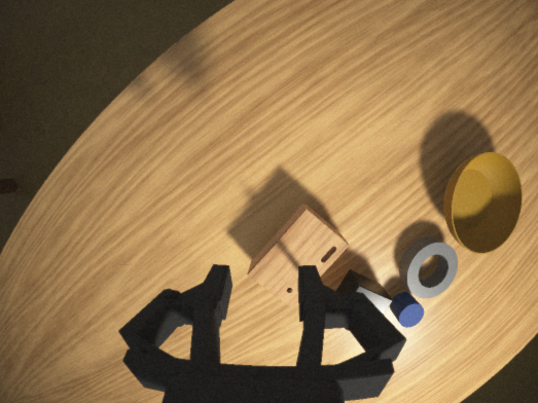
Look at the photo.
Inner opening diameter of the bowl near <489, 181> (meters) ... 0.086 m
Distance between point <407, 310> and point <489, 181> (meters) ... 0.146 m
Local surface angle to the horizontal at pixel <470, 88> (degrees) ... 0 degrees
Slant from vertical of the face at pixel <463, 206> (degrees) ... 90 degrees
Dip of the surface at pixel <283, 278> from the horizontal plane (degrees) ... 0 degrees
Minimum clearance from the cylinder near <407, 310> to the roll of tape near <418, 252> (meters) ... 0.004 m
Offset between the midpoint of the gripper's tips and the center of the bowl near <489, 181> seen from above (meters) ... 0.187 m
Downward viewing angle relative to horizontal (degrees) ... 81 degrees
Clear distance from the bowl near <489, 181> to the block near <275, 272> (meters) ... 0.087 m
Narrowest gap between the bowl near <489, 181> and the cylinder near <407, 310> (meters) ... 0.063 m
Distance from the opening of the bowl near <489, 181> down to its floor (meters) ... 0.031 m
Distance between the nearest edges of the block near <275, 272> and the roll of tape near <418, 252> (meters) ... 0.064 m
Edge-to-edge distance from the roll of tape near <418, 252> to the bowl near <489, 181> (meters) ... 0.007 m
